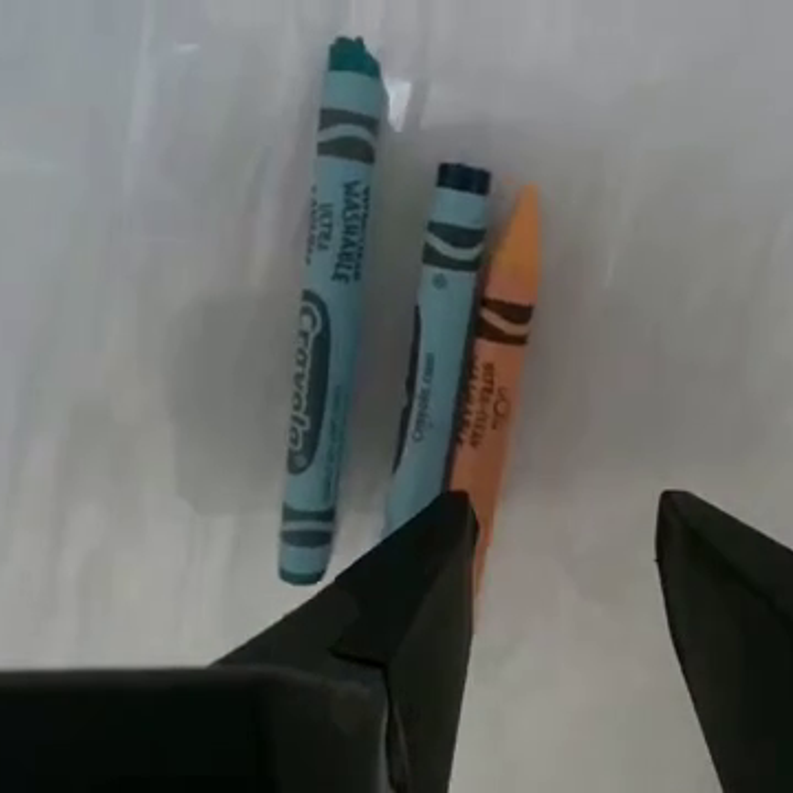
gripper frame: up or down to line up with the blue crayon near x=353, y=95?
You'd move up.
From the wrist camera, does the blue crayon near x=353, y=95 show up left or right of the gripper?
Confirmed: left.
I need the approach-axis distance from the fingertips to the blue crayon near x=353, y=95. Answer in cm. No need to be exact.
2 centimetres more.
